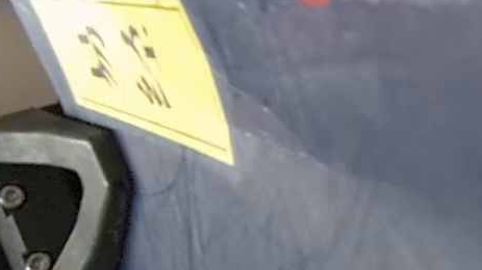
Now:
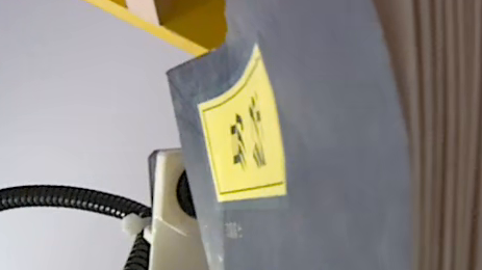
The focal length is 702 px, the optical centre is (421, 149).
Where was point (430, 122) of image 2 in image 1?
moved
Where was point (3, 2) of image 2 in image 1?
out of view
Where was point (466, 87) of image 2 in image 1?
moved
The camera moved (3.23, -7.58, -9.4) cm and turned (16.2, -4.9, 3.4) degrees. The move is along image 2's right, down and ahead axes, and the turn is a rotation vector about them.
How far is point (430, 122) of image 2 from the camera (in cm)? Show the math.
Match in image 1: it moved, so can't triangulate
Depth by eye ≈ 6.5 cm
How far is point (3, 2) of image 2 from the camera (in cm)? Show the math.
Match in image 1: out of view, so can't triangulate
Depth by eye ≈ 84.1 cm
